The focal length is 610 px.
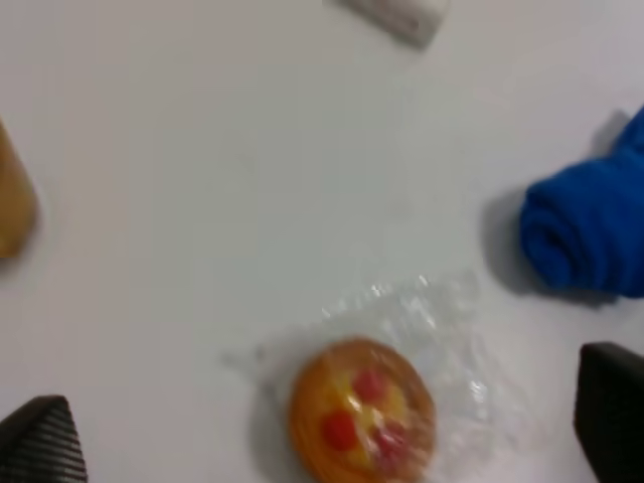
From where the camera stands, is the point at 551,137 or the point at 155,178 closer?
the point at 155,178

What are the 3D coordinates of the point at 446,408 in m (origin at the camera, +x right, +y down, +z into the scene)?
(0.067, 0.091, 0.330)

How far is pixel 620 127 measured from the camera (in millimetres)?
443

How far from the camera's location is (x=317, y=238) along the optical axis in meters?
0.35

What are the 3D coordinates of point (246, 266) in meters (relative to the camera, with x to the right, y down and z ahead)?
(-0.041, 0.016, 0.334)

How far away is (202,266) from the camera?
328 mm

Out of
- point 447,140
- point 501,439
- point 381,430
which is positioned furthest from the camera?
point 447,140

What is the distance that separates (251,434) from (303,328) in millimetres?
60

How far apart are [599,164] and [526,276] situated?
0.08 meters

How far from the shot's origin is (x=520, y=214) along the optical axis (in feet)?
1.20

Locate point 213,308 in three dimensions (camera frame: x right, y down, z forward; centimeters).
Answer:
(-5.6, 3.7, 32.1)

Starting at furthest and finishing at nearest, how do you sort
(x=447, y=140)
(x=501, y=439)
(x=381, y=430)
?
1. (x=447, y=140)
2. (x=501, y=439)
3. (x=381, y=430)

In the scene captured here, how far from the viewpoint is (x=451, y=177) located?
1.279ft

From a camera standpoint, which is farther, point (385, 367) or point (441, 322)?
point (441, 322)

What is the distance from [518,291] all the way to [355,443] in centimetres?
15.3

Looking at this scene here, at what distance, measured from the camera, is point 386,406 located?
28.4 centimetres

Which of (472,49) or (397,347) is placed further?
(472,49)

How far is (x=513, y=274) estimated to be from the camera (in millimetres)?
374

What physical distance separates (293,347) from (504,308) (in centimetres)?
13.1

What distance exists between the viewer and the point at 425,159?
390 mm

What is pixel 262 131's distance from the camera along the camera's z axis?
366 millimetres

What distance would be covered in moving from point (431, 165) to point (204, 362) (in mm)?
187

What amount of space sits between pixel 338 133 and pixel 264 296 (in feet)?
0.38
